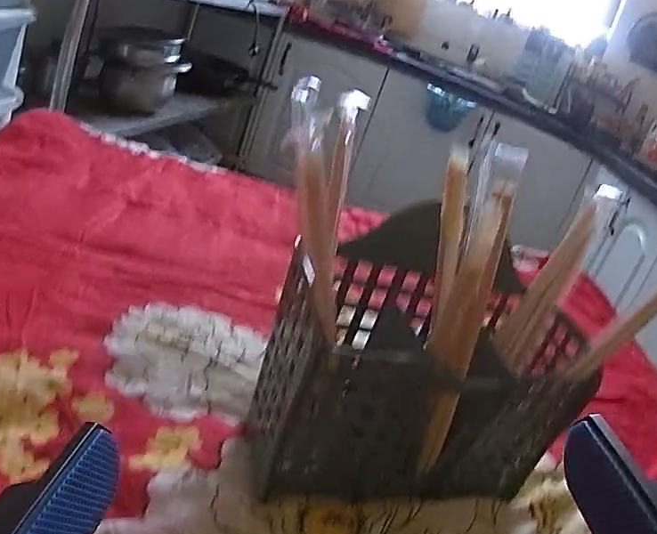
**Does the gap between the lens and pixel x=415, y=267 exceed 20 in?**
No

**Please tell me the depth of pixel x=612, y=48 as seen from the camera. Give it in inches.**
84.2 in

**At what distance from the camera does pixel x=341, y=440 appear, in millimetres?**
263 mm

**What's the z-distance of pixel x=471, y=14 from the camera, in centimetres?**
228.3 cm

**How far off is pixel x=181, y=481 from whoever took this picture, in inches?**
10.0 in

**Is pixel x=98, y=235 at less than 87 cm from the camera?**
Yes

